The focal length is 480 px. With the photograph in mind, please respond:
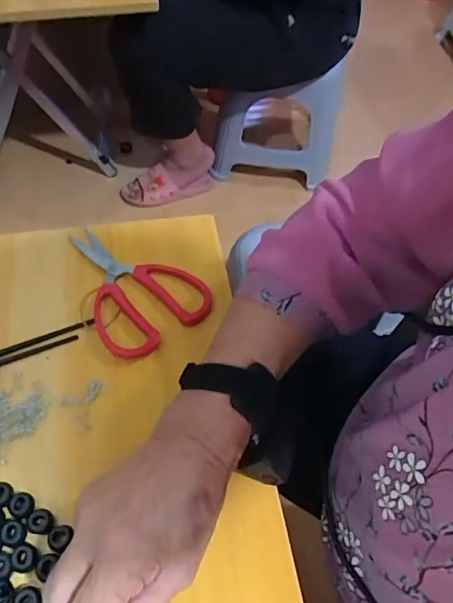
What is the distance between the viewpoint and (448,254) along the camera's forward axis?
0.296 m

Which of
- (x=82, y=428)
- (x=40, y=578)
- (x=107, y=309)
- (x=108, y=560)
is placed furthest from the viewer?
(x=107, y=309)

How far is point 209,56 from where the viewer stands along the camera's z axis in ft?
3.269

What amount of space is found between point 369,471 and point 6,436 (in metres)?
0.271

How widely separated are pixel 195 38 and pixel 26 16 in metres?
0.320

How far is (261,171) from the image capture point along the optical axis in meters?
1.346

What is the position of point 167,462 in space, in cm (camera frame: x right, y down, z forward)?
(-3.7, 9.9, 28.7)

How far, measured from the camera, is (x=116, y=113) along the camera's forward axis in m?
1.412

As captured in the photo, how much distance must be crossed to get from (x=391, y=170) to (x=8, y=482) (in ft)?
1.135

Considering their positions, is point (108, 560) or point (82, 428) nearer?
point (108, 560)

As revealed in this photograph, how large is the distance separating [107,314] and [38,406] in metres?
0.106

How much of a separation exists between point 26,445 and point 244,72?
916 mm

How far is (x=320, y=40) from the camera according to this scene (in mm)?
978

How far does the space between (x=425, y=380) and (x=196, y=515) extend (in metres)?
0.156

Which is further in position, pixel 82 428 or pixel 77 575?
pixel 82 428

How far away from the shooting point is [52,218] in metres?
1.268

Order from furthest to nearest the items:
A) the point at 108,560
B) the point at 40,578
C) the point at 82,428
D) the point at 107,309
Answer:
the point at 107,309, the point at 82,428, the point at 40,578, the point at 108,560

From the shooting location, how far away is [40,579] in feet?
0.987

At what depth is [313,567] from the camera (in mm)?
562

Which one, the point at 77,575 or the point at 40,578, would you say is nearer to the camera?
the point at 77,575

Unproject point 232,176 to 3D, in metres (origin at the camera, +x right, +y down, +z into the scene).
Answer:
(0.007, -0.336, 1.325)

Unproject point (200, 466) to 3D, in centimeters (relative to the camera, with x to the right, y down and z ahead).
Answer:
(-1.7, 10.1, 28.8)

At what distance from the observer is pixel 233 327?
34.8 centimetres
